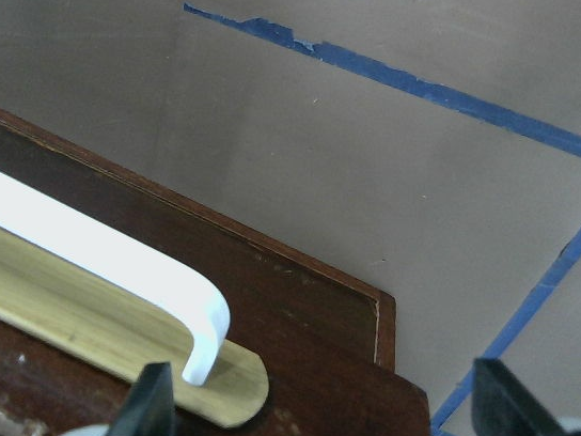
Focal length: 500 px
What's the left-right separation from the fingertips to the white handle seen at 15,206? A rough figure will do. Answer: Left by 9 cm
